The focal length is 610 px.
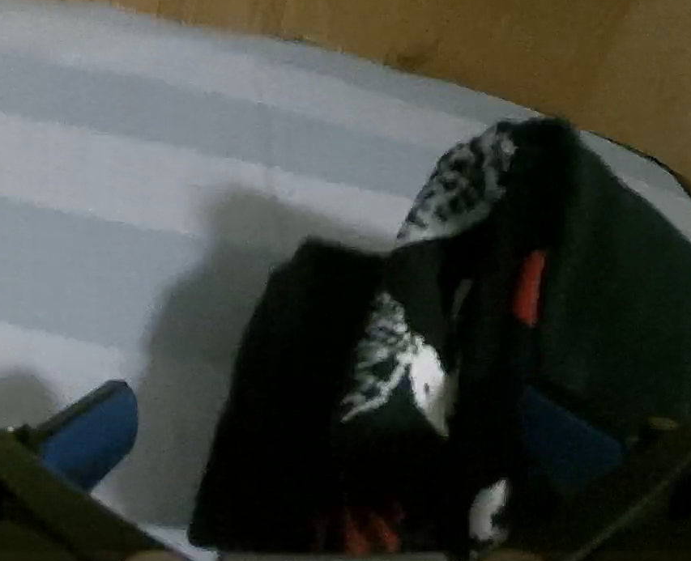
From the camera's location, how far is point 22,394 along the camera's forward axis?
0.164m

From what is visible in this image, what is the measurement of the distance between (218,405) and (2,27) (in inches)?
11.09

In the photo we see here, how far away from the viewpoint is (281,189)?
0.942 ft

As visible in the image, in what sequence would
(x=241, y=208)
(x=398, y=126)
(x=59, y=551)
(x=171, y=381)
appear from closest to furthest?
(x=59, y=551) → (x=171, y=381) → (x=241, y=208) → (x=398, y=126)

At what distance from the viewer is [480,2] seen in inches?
16.42

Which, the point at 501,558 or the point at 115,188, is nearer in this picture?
the point at 501,558

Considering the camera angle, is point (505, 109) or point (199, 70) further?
point (505, 109)

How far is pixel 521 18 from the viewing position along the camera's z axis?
42.6 cm

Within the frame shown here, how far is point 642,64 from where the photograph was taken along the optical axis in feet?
1.496

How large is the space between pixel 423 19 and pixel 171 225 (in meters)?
0.284

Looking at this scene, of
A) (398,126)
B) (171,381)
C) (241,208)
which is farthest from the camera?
(398,126)

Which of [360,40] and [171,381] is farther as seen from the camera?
[360,40]

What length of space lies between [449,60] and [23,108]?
0.320 metres

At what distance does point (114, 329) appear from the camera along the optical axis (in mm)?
195

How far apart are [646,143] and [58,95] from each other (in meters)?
0.490

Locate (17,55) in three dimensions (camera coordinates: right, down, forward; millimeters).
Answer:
(-186, -125, 290)

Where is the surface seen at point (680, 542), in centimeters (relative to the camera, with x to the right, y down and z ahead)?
(4.0, 3.2, 6.0)

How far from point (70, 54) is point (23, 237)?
0.157 metres

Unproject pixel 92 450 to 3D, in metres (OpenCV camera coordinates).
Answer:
(-0.052, 0.036, 0.115)

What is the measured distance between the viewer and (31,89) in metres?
0.272

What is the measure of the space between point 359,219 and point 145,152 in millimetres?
107

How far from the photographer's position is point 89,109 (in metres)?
0.278

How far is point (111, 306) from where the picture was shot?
0.662 feet
